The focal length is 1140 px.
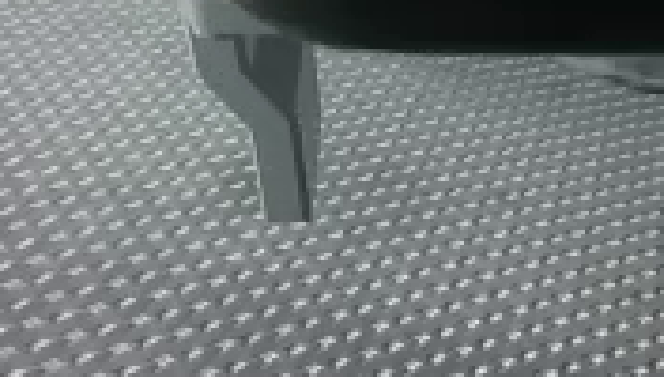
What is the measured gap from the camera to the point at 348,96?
714 mm

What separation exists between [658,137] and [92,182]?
0.35 m

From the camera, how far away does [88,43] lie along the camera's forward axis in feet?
2.39

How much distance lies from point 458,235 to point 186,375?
0.573 ft

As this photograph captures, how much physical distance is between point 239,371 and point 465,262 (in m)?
0.14

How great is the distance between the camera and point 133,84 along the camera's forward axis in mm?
693

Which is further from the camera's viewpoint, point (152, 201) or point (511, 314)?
point (152, 201)

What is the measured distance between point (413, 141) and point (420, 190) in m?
0.05

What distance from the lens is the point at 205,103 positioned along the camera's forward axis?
0.68m

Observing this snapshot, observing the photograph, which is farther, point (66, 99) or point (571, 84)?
point (571, 84)

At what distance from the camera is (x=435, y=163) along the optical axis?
65.7 cm

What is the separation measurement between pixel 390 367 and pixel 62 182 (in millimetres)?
203

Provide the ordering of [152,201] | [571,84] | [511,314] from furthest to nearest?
[571,84]
[152,201]
[511,314]

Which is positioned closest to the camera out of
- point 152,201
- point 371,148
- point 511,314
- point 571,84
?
point 511,314

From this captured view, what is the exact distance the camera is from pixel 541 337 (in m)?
0.54

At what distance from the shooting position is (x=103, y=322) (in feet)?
1.69

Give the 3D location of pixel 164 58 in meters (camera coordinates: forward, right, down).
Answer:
(0.725, -0.104, -0.082)

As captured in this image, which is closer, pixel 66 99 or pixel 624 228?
pixel 624 228

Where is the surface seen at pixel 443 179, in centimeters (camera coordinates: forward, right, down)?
(64.6, 6.3, -0.5)

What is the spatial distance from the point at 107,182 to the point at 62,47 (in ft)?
0.50

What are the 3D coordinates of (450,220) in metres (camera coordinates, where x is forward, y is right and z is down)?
(0.612, 0.064, 0.017)

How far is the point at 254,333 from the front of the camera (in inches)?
20.43

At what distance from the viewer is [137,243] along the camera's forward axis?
56.4cm
